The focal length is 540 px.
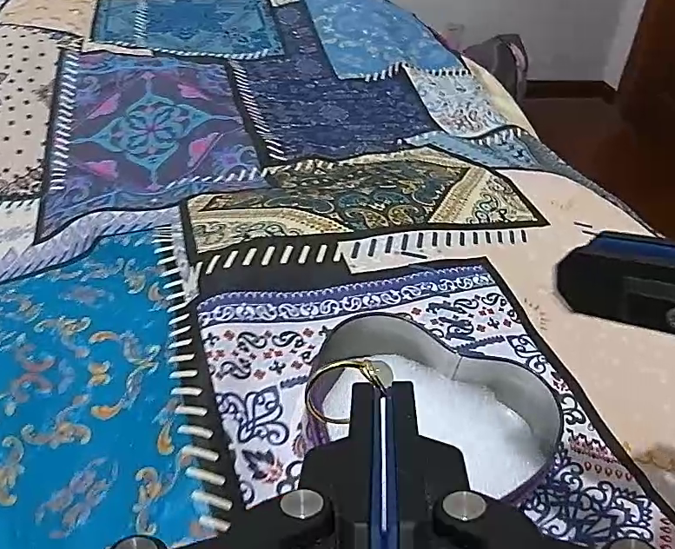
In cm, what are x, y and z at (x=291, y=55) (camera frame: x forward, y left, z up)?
(64.3, 6.3, 28.0)

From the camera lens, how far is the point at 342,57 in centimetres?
64.2

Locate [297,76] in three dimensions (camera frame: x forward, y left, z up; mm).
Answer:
(612, 51, 237)

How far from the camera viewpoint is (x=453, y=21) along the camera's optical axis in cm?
159.4

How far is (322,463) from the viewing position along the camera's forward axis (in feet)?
0.319

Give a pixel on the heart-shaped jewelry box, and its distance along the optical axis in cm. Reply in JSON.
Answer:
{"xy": [537, 413], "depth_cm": 20.0}

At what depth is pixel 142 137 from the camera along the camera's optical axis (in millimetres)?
471

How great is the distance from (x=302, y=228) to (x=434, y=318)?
0.092m

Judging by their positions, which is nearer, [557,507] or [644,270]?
[644,270]

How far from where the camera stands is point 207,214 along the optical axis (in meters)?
0.349

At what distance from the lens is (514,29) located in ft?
5.554

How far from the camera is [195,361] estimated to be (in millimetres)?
226

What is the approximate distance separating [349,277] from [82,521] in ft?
0.592

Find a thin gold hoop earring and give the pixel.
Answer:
(338,390)

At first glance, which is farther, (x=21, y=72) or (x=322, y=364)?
(x=21, y=72)

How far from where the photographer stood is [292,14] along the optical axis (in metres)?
0.677

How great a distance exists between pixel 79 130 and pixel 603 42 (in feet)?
6.954

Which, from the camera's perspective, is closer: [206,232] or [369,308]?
[369,308]

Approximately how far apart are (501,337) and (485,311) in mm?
19
